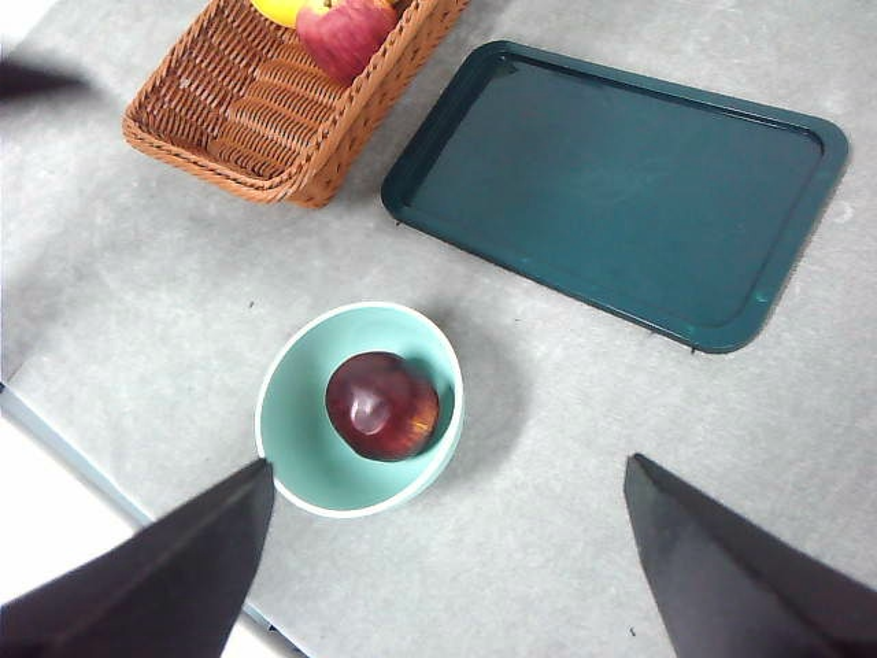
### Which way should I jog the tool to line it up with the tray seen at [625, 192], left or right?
right

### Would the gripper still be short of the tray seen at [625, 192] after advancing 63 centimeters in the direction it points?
nope

